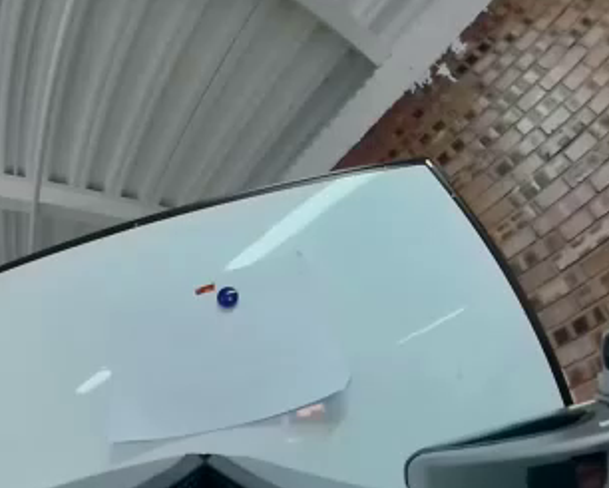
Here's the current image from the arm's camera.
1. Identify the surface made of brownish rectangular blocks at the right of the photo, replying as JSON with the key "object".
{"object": "brick wall"}
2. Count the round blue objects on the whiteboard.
There is one round blue object.
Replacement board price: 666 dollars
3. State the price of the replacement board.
666 dollars
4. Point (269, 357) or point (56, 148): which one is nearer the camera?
Point (269, 357)
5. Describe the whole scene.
A glossy, pale board with a dark edge fills much of the view, with a sheet of paper held against it. Behind it are a pale ridged ceiling and a brick wall. Dark parts of what looks like the gripper show along the bottom edge.
